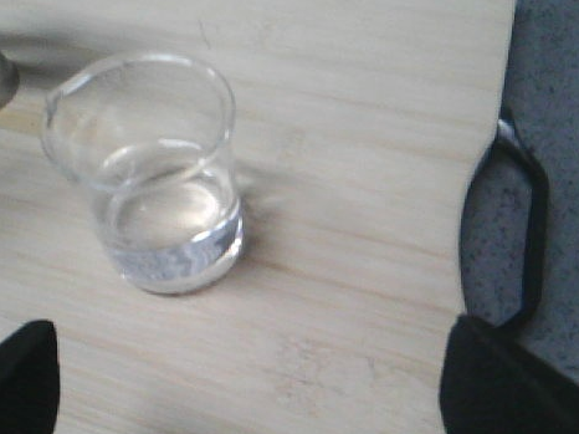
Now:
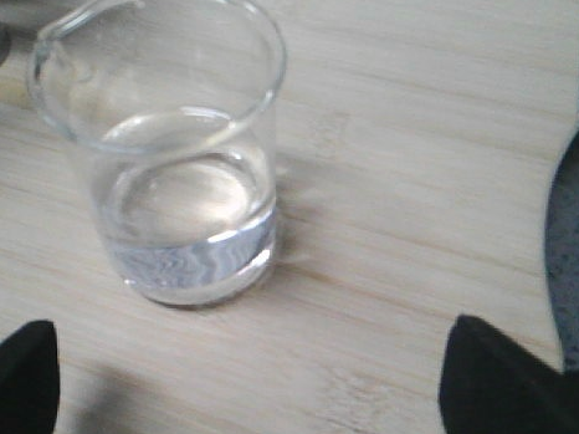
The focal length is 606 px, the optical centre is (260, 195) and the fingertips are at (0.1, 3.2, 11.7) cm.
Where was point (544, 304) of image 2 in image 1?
[455, 281]
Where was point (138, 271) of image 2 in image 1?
[132, 269]
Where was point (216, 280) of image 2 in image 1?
[193, 273]
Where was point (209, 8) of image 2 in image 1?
[177, 68]
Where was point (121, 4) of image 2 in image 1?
[109, 69]
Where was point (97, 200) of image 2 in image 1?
[97, 215]
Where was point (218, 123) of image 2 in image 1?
[190, 152]
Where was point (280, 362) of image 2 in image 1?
[246, 333]
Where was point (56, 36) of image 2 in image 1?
[60, 99]
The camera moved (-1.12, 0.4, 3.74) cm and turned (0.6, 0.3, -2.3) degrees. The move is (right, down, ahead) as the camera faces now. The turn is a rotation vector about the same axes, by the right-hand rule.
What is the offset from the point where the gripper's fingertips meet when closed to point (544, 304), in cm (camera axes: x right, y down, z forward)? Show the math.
Same point in image 1: (455, 281)
Lens distortion: small
Without the rotation = (455, 281) rotated by (-0.6, -0.3, 2.3) degrees = (448, 295)
Parallax in x = 448 - 544 = -96 px
Pixels from centre = 448 - 260 = 188 px
Depth = (focal length · move right - pixels from centre · move ahead) / parallax = (606 · (-1.12) - 188 · 3.74) / (-96) = (-678.72 - 703.12) / (-96) = -1381.84 / (-96) = 14.4 cm
Right of the camera = (x - centre x) · depth / focal length = (544 - 260) · 14.4 / 606 = 6.7 cm
Down from the camera = (y - centre y) · depth / focal length = (304 - 195) · 14.4 / 606 = 2.6 cm
From the fingertips = (right, down, depth) - fingertips = (6.7, 2.6, 14.4) - (0.1, 3.2, 11.7) = (6.6, -0.6, 2.7) cm
If I closed now, would that point be between the fingertips? no
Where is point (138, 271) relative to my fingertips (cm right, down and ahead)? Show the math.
Same point in image 1: (132, 269)
Lens distortion: small
Without the rotation = (132, 269) rotated by (-0.6, -0.3, 2.3) degrees = (126, 270)
Parallax in x = 126 - 138 = -12 px
Pixels from centre = 126 - 260 = -134 px
Depth = (focal length · move right - pixels from centre · move ahead) / parallax = (606 · (-1.12) - (-134) · 3.74) / (-12) = (-678.72 - (-501.16)) / (-12) = -177.56 / (-12) = 14.8 cm
Right of the camera = (x - centre x) · depth / focal length = (138 - 260) · 14.8 / 606 = -3.0 cm
Down from the camera = (y - centre y) · depth / focal length = (271 - 195) · 14.8 / 606 = 1.9 cm
From the fingertips = (right, down, depth) - fingertips = (-3.0, 1.9, 14.8) - (0.1, 3.2, 11.7) = (-3.1, -1.3, 3.1) cm
If I closed now, would that point be between the fingertips? no
